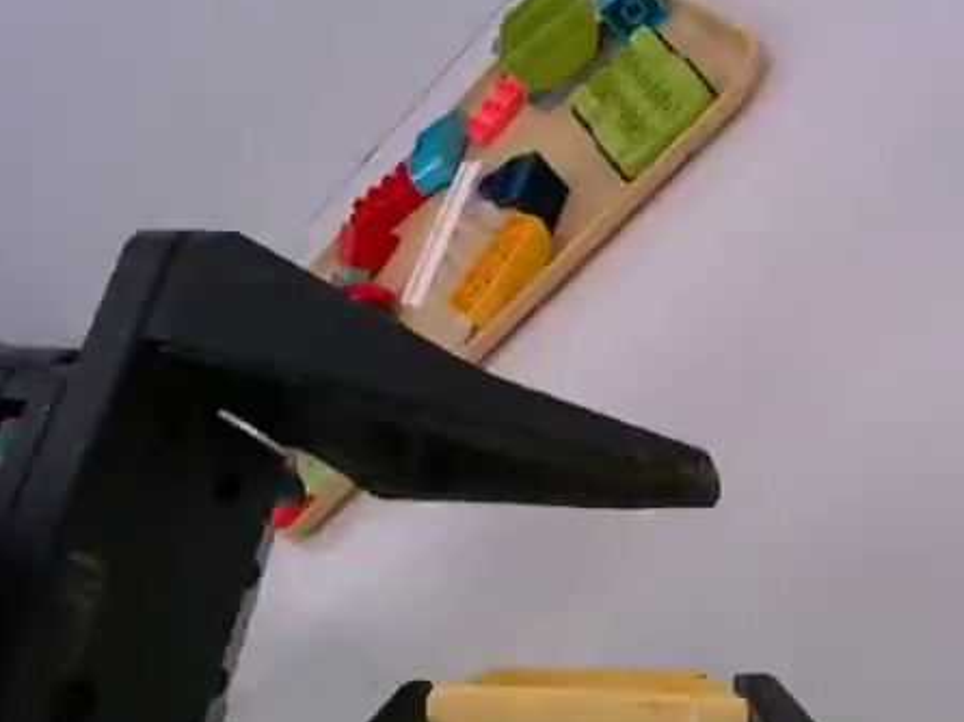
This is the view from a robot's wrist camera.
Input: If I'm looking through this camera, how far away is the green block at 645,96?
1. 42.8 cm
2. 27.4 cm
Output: 1
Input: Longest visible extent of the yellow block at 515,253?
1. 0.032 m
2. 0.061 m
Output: 2
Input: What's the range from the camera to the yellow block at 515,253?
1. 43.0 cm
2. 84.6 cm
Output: 1
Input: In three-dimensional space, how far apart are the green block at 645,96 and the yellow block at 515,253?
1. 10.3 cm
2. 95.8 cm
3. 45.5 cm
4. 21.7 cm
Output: 1
